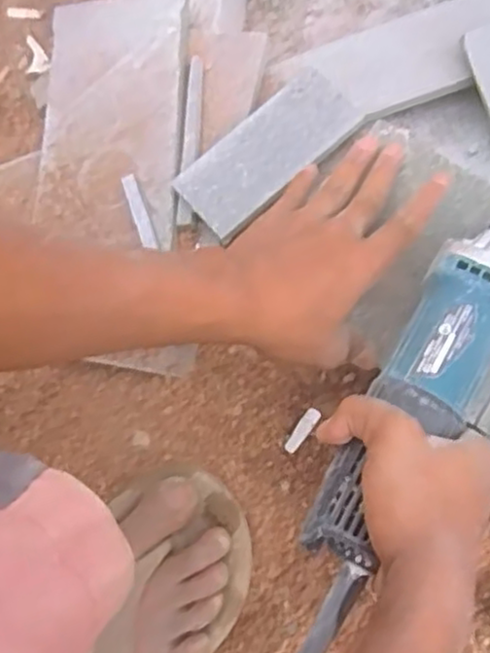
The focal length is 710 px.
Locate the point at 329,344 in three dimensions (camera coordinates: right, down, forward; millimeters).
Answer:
(52, 10, 426)

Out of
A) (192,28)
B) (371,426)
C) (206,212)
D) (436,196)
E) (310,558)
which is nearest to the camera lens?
(371,426)

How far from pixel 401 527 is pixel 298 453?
198 millimetres

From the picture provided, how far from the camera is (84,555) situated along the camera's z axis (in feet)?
0.456

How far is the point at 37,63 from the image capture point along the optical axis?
0.729 meters

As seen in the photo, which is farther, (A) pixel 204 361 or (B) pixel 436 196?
(A) pixel 204 361

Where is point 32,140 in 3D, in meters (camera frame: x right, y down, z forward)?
(-0.205, -0.182, 0.709)

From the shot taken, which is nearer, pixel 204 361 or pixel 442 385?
pixel 442 385

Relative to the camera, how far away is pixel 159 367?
573mm

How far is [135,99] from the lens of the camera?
61.0 centimetres

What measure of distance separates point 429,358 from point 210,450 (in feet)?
0.681

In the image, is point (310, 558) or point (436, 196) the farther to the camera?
point (310, 558)

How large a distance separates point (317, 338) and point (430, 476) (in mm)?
111

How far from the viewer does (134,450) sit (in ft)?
1.811

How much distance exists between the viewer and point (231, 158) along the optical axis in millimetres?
566

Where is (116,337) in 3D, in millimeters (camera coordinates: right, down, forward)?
(-63, 5, 355)

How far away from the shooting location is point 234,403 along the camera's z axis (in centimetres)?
54.4

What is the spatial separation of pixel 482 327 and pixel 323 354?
96mm

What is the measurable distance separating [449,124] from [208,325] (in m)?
0.324

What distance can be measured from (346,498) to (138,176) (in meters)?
0.334

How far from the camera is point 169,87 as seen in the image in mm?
599

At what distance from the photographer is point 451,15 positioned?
55.0cm

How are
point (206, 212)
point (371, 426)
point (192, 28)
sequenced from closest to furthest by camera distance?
1. point (371, 426)
2. point (206, 212)
3. point (192, 28)
